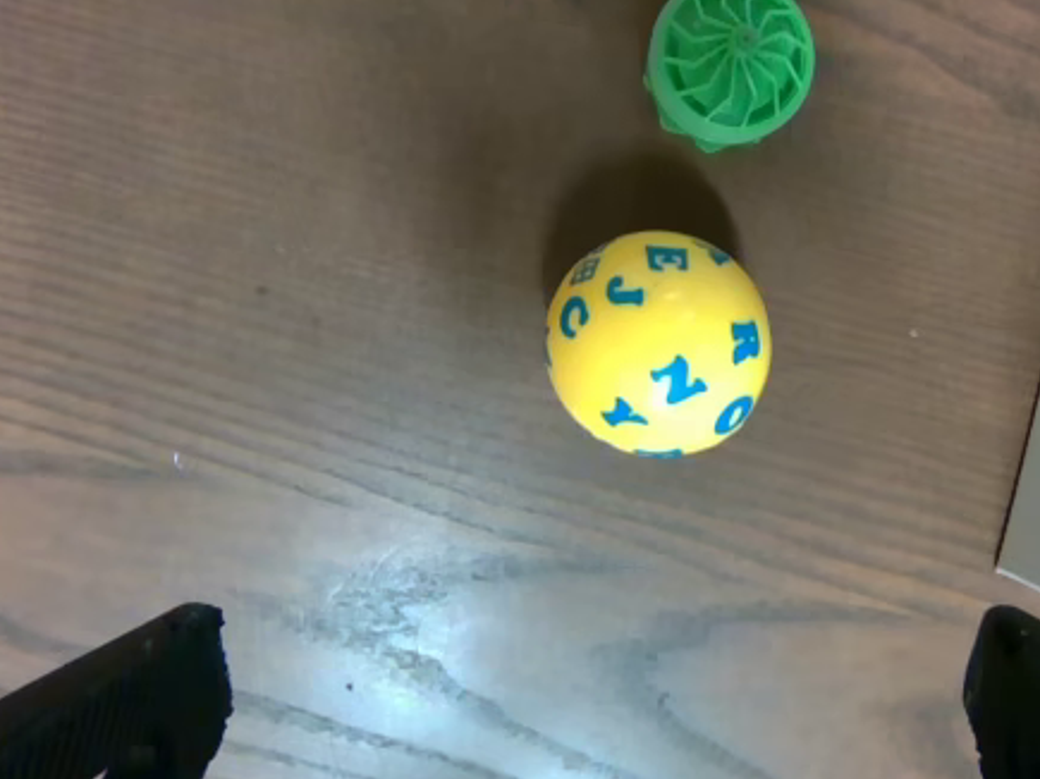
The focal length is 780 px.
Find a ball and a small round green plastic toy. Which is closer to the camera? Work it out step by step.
Ball: pixel (658, 340), depth ~ 20.0 cm
Small round green plastic toy: pixel (732, 41), depth ~ 23.6 cm
Comparison: 20.0 < 23.6
Answer: ball
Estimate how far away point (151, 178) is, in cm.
24.9
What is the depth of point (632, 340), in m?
0.201
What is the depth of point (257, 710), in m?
0.258
